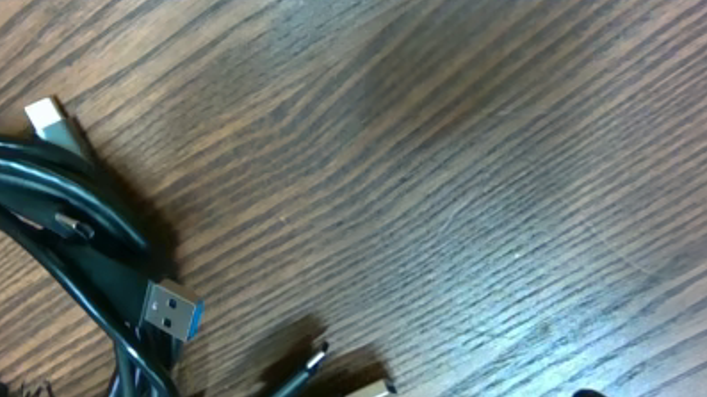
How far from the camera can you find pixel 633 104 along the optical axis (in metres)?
0.146

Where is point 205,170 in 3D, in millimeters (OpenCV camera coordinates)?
(-41, -8, 156)

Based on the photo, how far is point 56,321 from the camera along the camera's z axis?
0.568 ft

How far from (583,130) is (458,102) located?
31 millimetres

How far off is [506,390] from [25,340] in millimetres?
150

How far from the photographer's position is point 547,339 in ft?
0.549

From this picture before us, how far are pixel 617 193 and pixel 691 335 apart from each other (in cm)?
4.8

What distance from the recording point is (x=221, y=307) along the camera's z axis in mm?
169

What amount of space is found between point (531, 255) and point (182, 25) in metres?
0.110

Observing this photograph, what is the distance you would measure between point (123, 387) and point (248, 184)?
66 millimetres

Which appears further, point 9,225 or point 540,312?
point 540,312

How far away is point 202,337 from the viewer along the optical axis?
6.79 inches

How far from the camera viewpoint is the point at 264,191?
0.514 feet

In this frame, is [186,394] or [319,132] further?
[186,394]

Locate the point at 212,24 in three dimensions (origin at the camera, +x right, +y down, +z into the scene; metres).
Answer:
(-0.036, -0.044, 0.143)

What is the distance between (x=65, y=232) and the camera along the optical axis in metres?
0.148

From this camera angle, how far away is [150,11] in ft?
0.469

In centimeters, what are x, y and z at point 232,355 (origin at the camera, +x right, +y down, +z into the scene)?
(-3.7, 4.8, 17.4)

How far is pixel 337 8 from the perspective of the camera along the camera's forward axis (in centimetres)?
14.1

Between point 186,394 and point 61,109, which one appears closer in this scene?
point 61,109

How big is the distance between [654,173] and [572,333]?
0.160 ft
